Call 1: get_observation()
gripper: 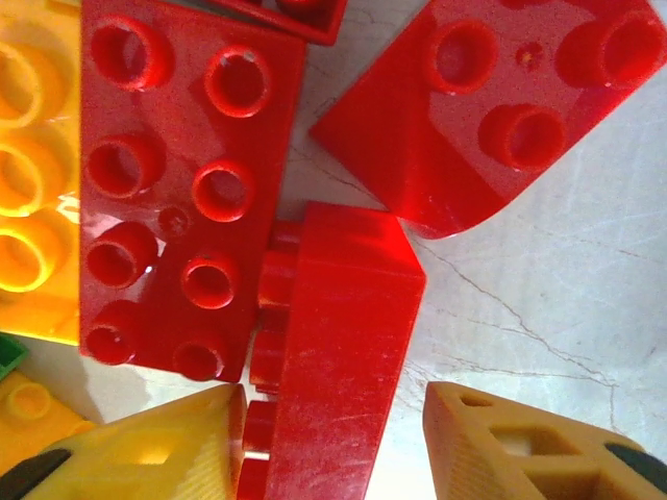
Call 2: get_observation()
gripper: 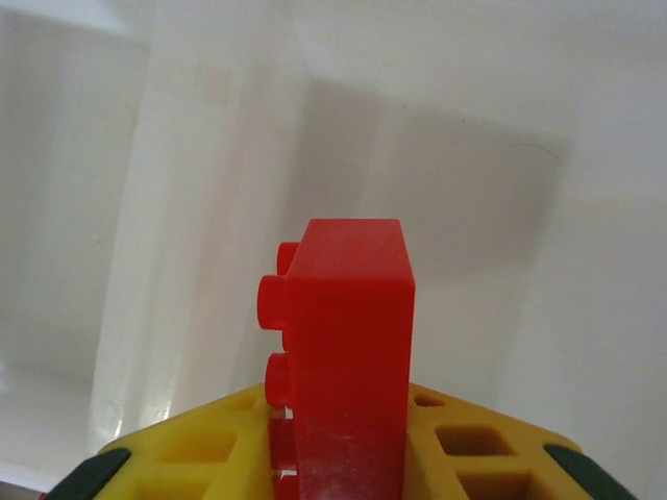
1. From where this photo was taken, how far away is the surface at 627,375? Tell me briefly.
Somewhere near 15.9 cm.
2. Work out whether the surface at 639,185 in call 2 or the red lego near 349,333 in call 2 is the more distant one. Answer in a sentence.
The surface at 639,185 in call 2 is the farther one.
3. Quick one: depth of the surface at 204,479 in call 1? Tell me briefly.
6.6 cm or so.
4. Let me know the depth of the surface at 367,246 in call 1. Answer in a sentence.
That's 6.9 cm.
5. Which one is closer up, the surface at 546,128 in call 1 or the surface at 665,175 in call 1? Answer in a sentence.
The closer one is the surface at 546,128 in call 1.
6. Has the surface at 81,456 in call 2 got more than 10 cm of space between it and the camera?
Yes
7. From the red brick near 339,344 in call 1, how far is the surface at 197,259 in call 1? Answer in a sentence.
My estimate is 2.7 cm.
